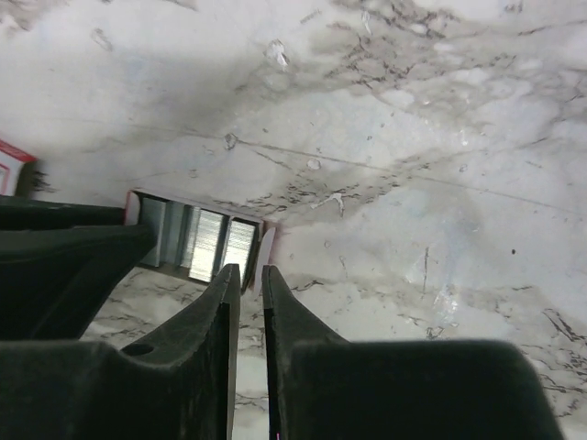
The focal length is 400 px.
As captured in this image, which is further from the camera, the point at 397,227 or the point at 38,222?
the point at 397,227

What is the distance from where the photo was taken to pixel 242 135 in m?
0.189

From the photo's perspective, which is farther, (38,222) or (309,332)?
(38,222)

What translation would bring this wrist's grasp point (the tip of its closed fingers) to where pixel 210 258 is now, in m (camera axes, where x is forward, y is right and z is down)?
(0.054, -0.028, 0.000)

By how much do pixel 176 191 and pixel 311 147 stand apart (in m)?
0.071

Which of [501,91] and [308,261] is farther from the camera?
[308,261]

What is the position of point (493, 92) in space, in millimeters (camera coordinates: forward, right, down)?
(173, 84, -54)

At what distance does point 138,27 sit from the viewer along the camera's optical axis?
0.599 feet

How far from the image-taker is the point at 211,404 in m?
0.078

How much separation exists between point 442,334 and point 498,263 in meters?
0.044

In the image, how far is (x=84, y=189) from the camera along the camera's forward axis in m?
0.205

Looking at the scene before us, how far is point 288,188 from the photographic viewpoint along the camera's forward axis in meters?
0.193

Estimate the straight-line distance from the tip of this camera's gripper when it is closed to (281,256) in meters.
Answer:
0.053

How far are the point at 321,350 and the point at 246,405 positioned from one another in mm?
215

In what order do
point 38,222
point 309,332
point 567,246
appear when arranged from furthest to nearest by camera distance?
point 567,246, point 38,222, point 309,332

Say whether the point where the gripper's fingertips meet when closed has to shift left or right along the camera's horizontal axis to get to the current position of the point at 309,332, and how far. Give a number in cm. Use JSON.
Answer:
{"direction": "right", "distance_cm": 1.8}

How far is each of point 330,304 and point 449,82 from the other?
0.383 feet

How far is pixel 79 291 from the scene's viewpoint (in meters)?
0.163

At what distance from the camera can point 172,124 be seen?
191 millimetres

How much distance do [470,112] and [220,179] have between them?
0.383ft

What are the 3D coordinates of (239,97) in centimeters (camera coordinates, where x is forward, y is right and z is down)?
(18.5, -2.5, -5.7)

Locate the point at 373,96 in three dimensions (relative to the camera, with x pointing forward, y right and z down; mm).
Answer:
(179, 35, -55)

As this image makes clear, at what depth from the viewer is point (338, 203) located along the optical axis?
19.2cm

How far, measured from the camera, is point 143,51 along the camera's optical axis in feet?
0.606

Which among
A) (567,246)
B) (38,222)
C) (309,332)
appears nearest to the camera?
(309,332)

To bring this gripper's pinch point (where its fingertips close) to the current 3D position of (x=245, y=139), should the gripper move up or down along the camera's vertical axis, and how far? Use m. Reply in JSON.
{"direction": "up", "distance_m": 0.058}

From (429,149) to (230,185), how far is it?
9.4cm
